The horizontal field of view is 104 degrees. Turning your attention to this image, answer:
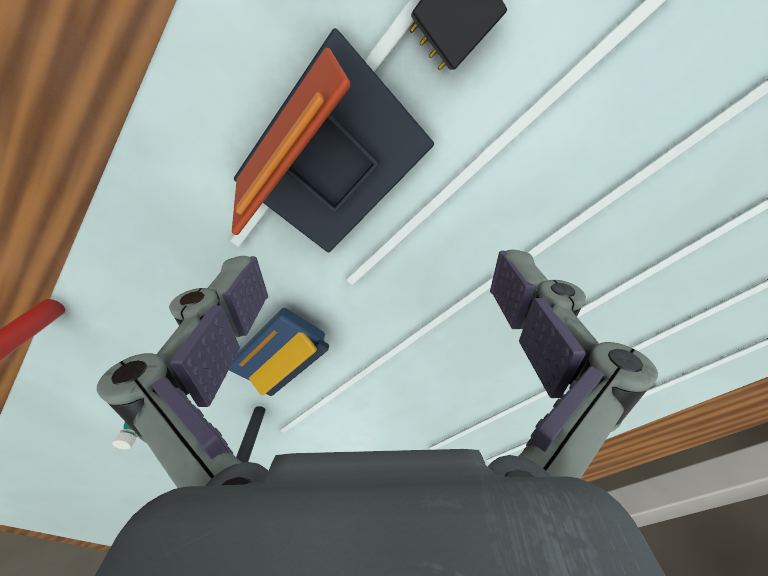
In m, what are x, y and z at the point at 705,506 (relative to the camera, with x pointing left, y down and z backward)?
(-1.426, 0.969, -1.337)

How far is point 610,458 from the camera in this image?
28.32 inches

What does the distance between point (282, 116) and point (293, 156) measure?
0.224ft

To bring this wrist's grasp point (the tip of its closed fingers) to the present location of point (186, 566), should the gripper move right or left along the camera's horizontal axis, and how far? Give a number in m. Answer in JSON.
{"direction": "left", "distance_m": 0.023}

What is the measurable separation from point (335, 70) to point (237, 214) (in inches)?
4.79

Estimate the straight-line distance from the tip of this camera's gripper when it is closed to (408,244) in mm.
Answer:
221

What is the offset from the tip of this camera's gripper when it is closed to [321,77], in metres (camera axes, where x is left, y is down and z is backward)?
(0.040, -0.135, -0.063)

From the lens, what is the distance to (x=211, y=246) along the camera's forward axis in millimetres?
353

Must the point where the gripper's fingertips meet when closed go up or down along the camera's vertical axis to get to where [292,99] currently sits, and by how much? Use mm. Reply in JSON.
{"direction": "up", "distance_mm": 140}

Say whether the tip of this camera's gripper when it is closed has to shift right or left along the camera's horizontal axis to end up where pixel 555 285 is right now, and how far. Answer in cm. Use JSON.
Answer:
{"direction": "right", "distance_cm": 6.4}

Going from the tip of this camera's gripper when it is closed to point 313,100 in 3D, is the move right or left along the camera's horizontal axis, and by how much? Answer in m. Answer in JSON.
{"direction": "left", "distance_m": 0.040}

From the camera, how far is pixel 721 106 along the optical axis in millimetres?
277

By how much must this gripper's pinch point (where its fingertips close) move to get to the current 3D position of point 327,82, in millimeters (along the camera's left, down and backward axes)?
(33, -123, -51)

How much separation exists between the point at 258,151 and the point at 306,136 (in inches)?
3.43

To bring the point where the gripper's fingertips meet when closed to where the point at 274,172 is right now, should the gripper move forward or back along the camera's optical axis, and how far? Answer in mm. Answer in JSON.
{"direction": "forward", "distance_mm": 63}

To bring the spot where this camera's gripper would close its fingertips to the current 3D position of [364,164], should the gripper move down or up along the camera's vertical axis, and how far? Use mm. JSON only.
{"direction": "up", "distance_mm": 111}

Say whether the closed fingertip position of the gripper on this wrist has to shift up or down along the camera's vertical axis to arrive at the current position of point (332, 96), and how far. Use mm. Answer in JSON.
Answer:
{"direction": "up", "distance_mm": 106}

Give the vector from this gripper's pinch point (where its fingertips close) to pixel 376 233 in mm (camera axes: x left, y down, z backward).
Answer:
(6, -56, -206)

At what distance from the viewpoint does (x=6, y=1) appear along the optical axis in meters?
0.251

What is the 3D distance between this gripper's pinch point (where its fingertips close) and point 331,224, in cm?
20.0
